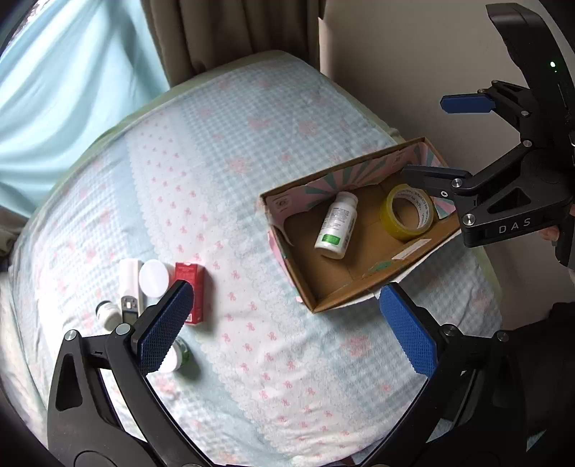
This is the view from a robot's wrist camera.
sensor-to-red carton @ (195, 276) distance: 33.4 cm.
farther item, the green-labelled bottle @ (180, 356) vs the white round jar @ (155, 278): The white round jar.
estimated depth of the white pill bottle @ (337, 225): 33.4 cm.
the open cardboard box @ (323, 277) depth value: 35.4 cm.
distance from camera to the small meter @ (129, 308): 32.6 cm.
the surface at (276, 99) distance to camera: 49.6 cm.
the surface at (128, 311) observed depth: 32.5 cm.
